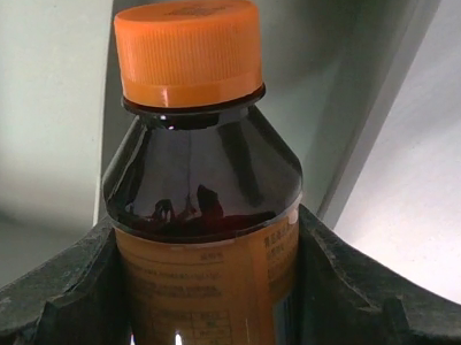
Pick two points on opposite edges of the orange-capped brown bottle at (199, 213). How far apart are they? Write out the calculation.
Actual span ≈ 3.9 cm
Edges: (108, 213), (297, 213)
Span in the image = 297 − 108 = 189 px
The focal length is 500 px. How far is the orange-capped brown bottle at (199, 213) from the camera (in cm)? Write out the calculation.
Depth = focal length × actual span ÷ span in the image = 500 × 3.9 ÷ 189 = 10.3 cm
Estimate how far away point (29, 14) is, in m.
0.150
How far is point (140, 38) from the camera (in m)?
0.090
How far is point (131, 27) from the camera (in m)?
0.091
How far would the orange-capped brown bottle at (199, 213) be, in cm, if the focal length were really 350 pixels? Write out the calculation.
Depth = focal length × actual span ÷ span in the image = 350 × 3.9 ÷ 189 = 7.2 cm
